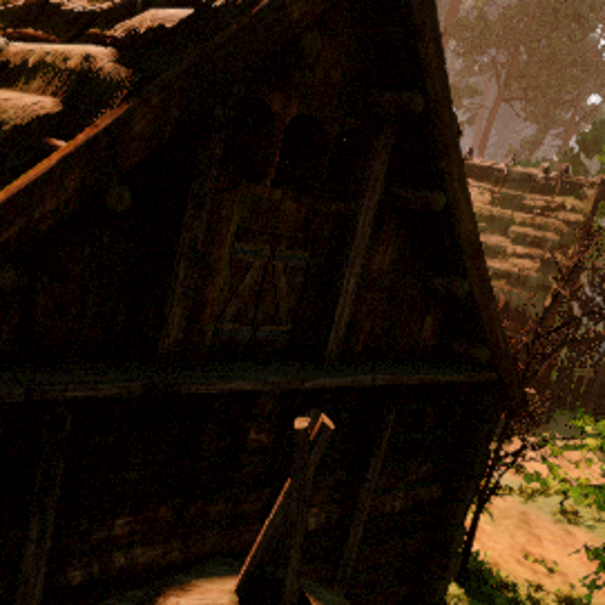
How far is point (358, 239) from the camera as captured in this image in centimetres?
727

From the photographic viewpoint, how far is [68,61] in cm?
535

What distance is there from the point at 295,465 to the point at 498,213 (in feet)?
82.6

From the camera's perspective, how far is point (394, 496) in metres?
8.71

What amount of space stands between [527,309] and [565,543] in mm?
11351

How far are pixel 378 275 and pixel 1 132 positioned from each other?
14.1 ft

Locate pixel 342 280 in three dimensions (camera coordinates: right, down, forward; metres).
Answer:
(0.38, -0.21, 7.31)

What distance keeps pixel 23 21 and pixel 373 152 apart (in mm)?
4059

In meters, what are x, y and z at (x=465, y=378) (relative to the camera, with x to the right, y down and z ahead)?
(1.93, 0.93, 8.73)

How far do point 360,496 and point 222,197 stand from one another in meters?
3.90

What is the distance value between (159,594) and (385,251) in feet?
16.9

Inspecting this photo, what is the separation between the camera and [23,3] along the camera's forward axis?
307 inches

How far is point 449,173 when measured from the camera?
23.8ft

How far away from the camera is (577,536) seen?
14.4 meters

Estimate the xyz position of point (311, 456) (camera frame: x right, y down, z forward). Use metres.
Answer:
(0.03, 0.67, 3.07)

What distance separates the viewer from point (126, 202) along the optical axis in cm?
485

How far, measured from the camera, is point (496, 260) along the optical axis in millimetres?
25571

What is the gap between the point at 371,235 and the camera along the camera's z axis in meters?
7.60
